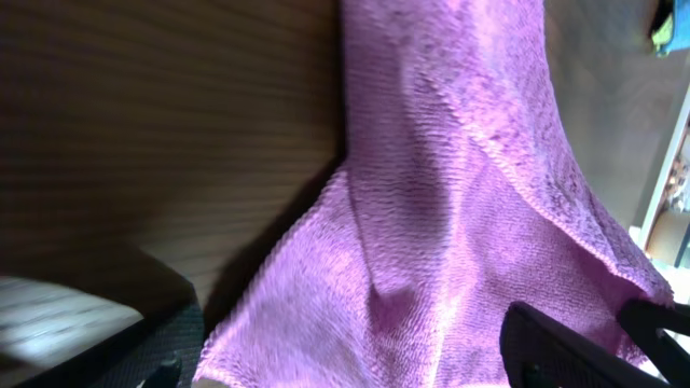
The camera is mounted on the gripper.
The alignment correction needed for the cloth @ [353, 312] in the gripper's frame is 0.3 centimeters to the right and 2.1 centimeters down.
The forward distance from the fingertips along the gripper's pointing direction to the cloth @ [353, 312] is 2.4 centimeters.
